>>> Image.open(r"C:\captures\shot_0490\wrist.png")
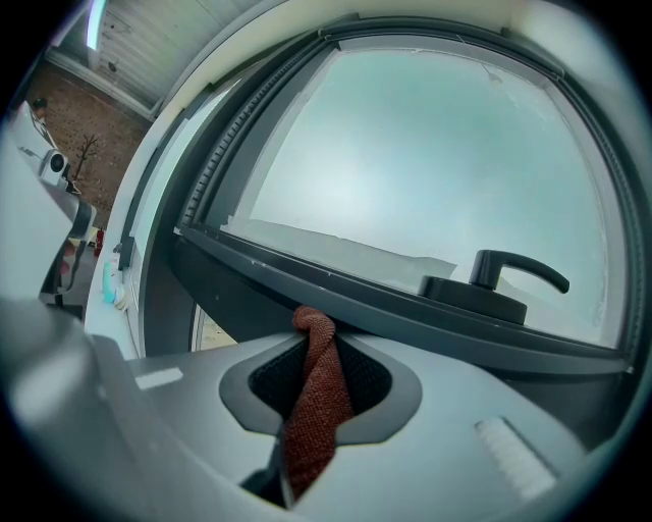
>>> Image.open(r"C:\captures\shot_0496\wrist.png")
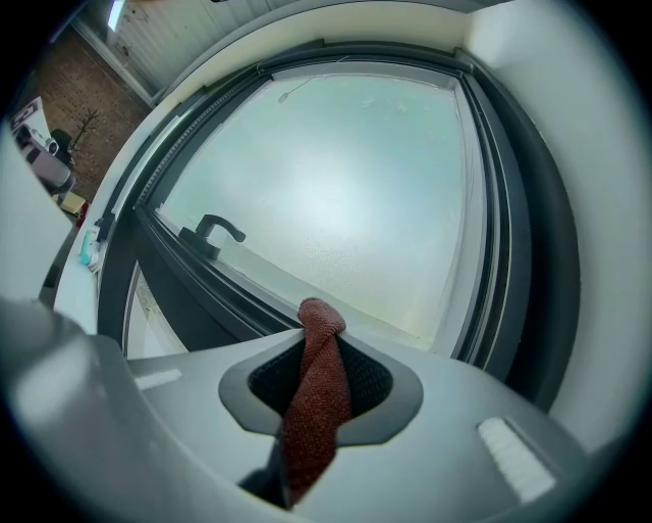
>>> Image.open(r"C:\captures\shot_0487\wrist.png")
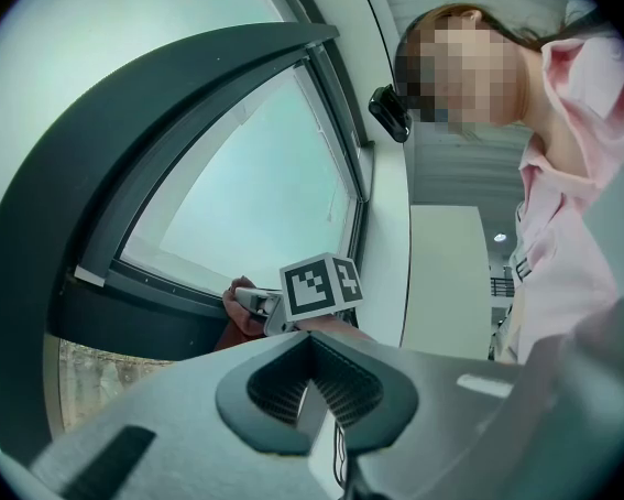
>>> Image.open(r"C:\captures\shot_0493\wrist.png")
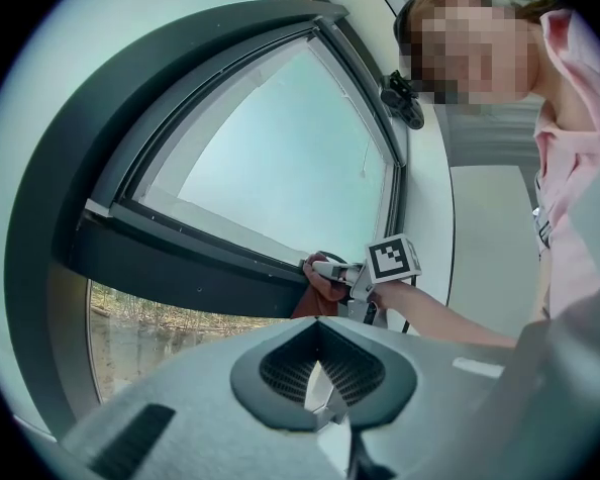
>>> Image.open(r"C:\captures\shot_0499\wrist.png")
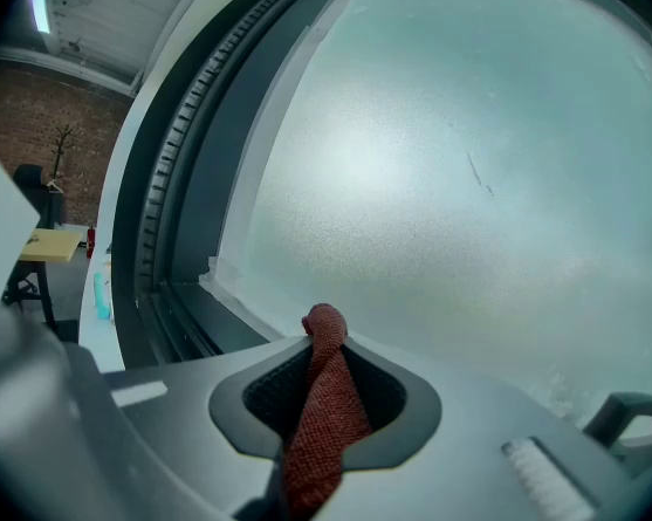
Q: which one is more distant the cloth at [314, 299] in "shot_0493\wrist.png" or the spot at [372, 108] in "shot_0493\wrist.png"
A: The spot at [372, 108] in "shot_0493\wrist.png".
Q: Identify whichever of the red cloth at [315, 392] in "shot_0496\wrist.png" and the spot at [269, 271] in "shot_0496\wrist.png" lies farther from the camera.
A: The spot at [269, 271] in "shot_0496\wrist.png".
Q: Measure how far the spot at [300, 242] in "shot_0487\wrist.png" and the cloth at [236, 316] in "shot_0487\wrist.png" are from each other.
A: About 369 millimetres.
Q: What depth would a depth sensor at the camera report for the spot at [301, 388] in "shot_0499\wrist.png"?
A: About 87 millimetres.
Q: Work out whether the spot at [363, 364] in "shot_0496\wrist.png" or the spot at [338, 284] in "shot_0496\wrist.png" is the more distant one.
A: The spot at [338, 284] in "shot_0496\wrist.png".
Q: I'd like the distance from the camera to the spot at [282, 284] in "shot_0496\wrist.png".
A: About 203 millimetres.
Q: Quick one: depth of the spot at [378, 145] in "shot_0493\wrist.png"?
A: About 682 millimetres.
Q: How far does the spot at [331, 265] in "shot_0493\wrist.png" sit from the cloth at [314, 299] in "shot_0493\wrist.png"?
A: About 71 millimetres.
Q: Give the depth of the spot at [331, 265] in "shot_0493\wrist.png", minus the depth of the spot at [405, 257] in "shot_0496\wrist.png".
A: 93 millimetres.
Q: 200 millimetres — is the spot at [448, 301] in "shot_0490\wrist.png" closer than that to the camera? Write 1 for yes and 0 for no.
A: 1
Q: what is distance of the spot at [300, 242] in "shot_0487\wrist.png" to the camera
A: About 558 millimetres.
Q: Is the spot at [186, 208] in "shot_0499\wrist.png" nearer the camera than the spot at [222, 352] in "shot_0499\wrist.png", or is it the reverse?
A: The spot at [222, 352] in "shot_0499\wrist.png".
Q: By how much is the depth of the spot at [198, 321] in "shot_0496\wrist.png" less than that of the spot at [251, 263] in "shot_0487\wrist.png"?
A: 236 millimetres.
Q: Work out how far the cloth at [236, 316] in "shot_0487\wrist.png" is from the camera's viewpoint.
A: About 217 millimetres.
